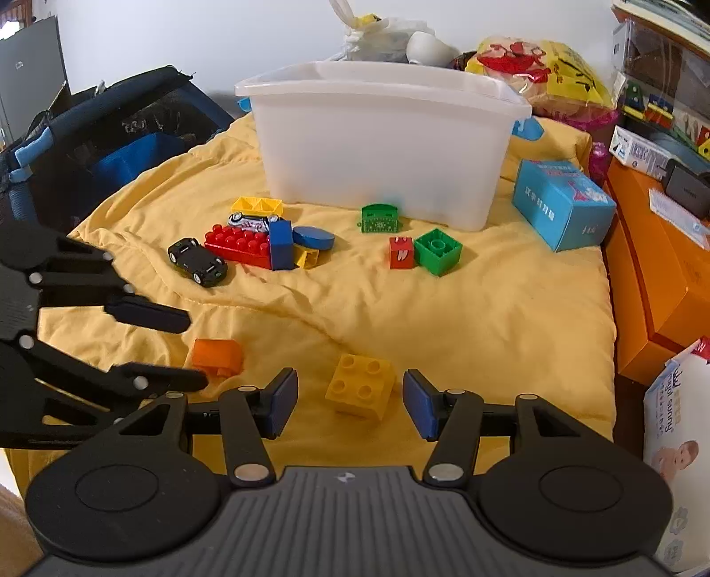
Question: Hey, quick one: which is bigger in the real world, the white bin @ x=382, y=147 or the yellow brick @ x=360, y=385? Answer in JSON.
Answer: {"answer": "white bin"}

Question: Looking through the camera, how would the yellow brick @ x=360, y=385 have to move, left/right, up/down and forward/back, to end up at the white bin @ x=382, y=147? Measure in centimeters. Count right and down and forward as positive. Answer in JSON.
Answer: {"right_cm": 2.2, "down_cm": -18.6, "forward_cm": 9.3}

